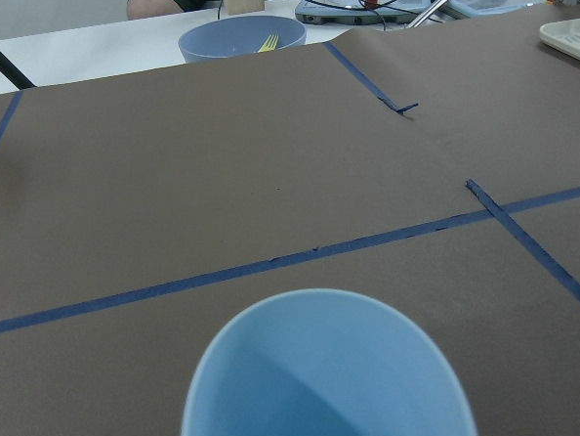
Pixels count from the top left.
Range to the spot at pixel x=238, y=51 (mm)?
763 millimetres from the camera.
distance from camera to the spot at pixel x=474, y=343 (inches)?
Its depth is about 9.6 inches.
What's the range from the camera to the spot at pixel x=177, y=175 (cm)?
Around 39.5 centimetres.
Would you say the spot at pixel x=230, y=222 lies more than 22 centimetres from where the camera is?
Yes
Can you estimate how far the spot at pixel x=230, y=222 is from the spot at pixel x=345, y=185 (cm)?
Best guess: 9.7 centimetres.
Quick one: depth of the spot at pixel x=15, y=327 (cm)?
Maybe 27.5 centimetres.
